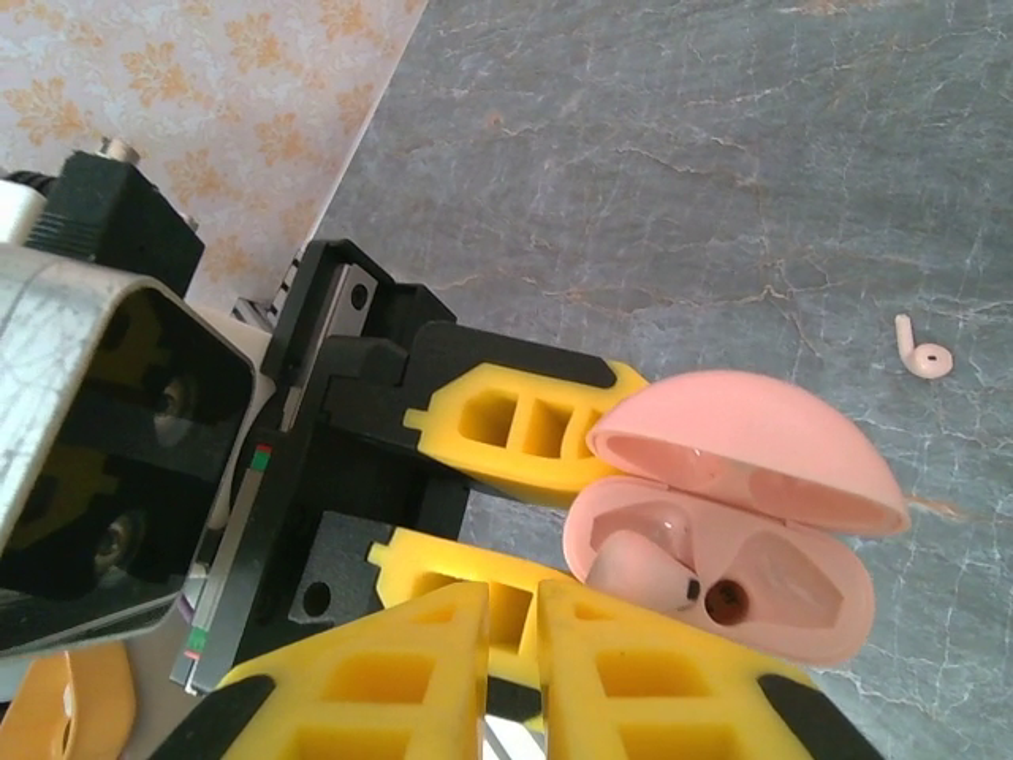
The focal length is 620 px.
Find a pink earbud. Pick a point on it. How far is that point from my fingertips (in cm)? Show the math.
Where the fingertips would meet: pixel (515, 607), depth ≈ 9.3 cm
Pink earbud: pixel (635, 570), depth ≈ 9.8 cm
Forward = object depth − fingertip depth = 9.8 − 9.3 = 0.5 cm
Right of the fingertips ≈ 1.9 cm
Down from the fingertips ≈ -0.4 cm
Total distance = √(forward² + right² + down²) = √(0.5² + 1.9² + (-0.4)²) = 2.0 cm
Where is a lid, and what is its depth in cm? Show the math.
Position in the image: (736, 439)
Edge pixels: (620, 405), (894, 481)
Size in pixels = √((894 − 620)² + (481 − 405)²) = 284 px
Actual size ≈ 4.0 cm
Depth = focal length × actual size / size in pixels = 620 × 4.0 / 284 = 8.7 cm
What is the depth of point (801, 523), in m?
0.10
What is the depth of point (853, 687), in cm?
27.0
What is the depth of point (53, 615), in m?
0.07
